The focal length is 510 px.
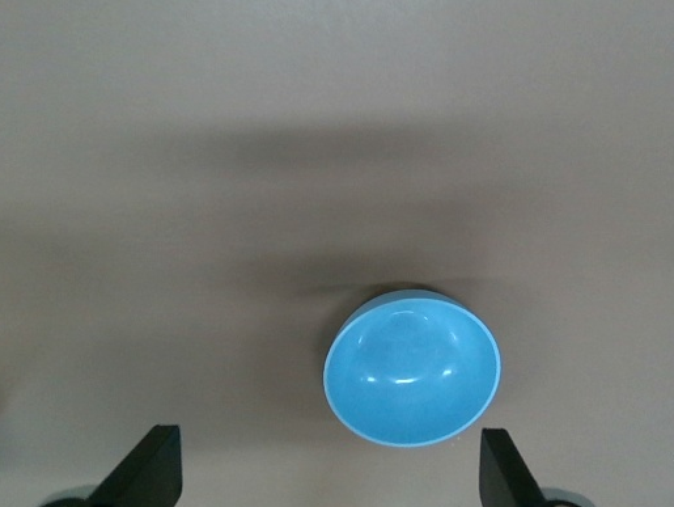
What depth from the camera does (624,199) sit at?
1.264ft

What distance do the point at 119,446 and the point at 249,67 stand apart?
0.354m

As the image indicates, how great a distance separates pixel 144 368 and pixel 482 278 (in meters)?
0.294

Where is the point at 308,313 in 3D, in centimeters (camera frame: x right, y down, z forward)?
(-2.3, 4.9, 42.1)

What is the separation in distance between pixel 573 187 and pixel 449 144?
4.16 inches

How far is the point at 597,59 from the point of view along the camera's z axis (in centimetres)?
34.6

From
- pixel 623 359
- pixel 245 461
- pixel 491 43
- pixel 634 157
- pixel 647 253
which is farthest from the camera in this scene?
pixel 245 461

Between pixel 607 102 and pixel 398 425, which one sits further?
pixel 398 425

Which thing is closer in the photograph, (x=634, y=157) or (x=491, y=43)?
(x=491, y=43)

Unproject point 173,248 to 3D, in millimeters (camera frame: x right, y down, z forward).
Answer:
(-125, -4, 398)

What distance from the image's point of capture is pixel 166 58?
345 mm

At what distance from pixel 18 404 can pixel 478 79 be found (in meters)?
0.464

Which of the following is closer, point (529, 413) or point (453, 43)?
point (453, 43)

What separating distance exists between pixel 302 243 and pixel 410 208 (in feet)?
0.286

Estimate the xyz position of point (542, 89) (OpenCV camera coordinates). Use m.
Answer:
(0.148, -0.117, 0.353)

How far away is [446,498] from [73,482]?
1.176 feet

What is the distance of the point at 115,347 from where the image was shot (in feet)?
1.418

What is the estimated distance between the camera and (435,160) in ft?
1.223

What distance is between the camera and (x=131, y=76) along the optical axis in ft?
1.147

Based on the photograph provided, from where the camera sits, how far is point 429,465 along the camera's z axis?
488mm

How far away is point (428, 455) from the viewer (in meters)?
0.483

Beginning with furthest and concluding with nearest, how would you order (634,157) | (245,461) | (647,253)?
(245,461) > (647,253) > (634,157)

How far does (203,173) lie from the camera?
0.376 metres
